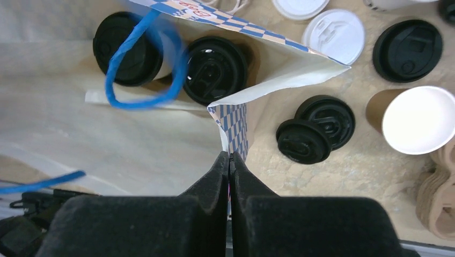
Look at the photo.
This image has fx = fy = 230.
the glossy black plastic lid near (303, 144)_width	87 mm.
camera range to the glossy black plastic lid near (303, 144)	355 mm.
distance from the bag near (144, 152) to the glossy black plastic lid near (303, 144)	288 mm.
more distant of the brown cup near (380, 101) / the bag	The bag.
